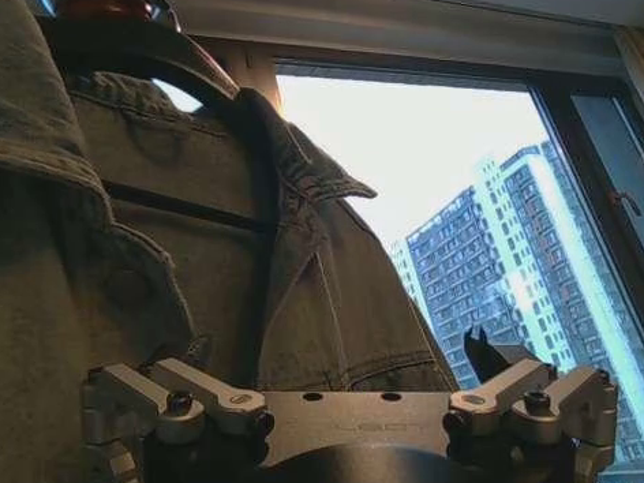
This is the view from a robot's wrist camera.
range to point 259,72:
1.6 metres
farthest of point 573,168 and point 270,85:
Point 573,168
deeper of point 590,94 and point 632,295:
Point 590,94
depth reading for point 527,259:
1.9 metres
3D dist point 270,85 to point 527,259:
1.1 metres
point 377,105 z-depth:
1.9 metres
